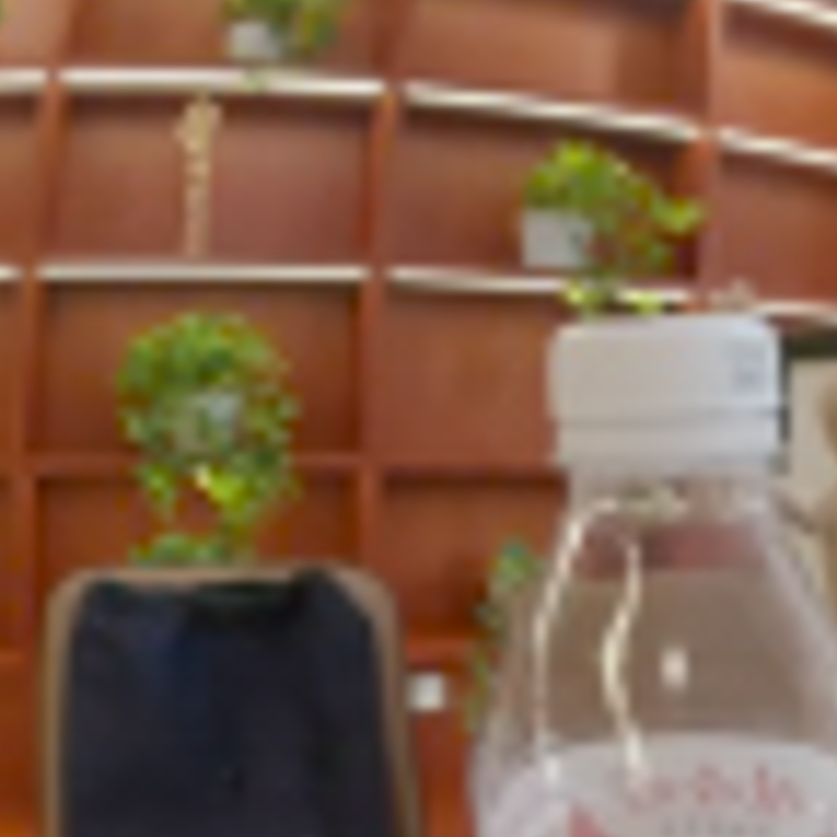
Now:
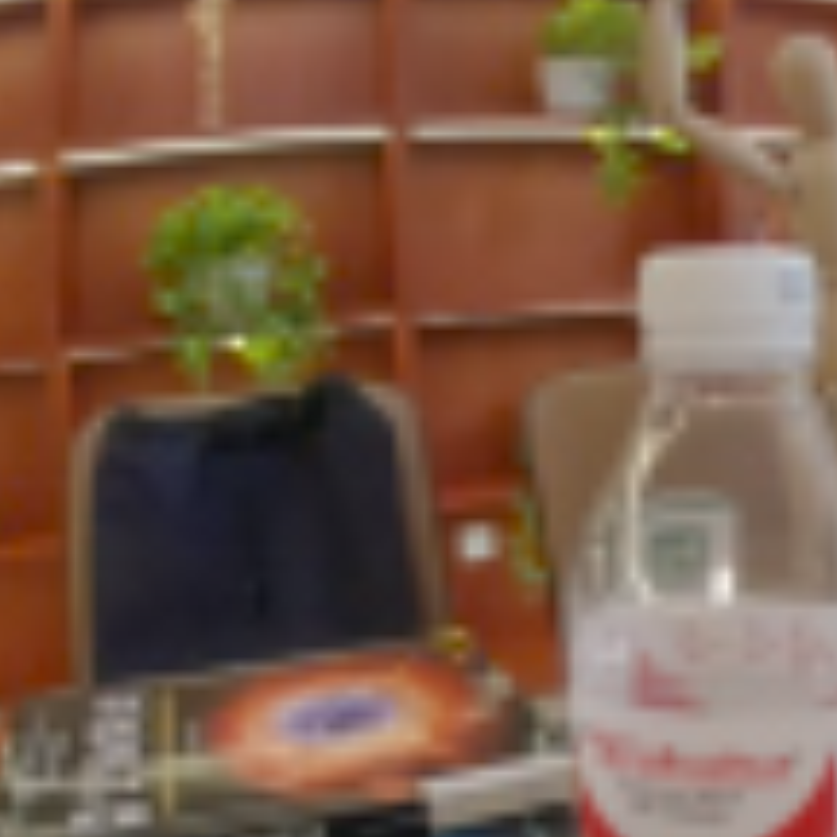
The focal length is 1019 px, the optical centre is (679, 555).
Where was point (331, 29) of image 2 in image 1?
[317, 160]
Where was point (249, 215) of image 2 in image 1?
[224, 348]
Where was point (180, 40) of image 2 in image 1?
[167, 156]
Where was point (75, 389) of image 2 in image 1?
[38, 503]
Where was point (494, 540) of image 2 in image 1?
[445, 693]
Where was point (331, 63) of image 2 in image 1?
[315, 197]
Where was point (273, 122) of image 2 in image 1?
[253, 253]
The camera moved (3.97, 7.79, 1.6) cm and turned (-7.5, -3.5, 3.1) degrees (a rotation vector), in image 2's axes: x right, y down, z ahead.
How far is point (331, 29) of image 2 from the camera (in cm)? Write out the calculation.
Match in image 1: (317, 160)
Lens distortion: too large to triangulate
Estimated depth ≈ 206.5 cm
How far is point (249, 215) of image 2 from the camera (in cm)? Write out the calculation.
Match in image 1: (224, 348)
Lens distortion: too large to triangulate
Estimated depth ≈ 189.3 cm
